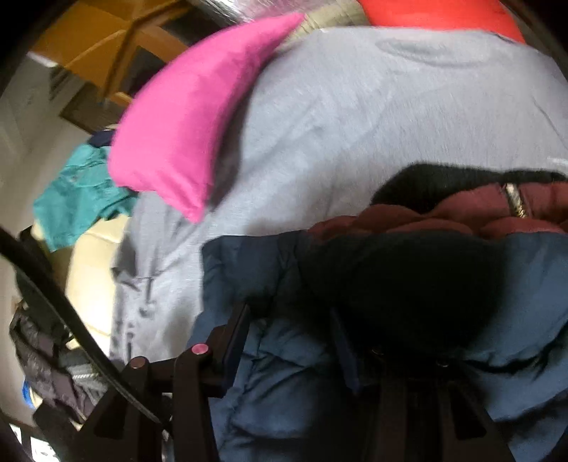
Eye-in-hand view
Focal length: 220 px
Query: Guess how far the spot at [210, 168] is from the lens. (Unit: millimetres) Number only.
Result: 272
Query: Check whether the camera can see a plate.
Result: No.
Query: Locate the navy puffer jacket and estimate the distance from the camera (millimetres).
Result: [270, 391], 105 mm
